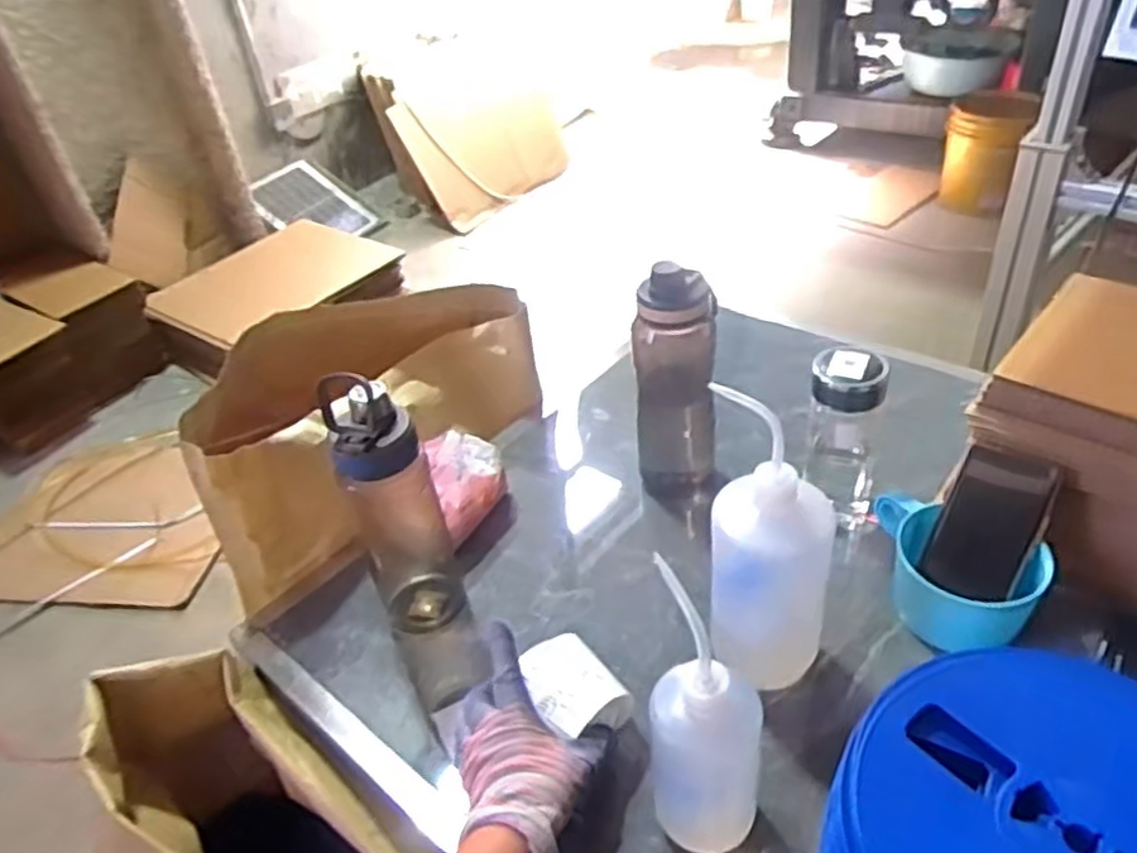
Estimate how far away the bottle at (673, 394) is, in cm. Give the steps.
Opposite edges: (673, 261), (669, 498)
True size ≈ 22.9 cm
Apparent size = √((673 - 669)² + (498 - 261)²) = 237 px
Focal length ≈ 800 px
Depth = focal length × true size / apparent size = 800 × 22.9 / 237 = 77.3 cm
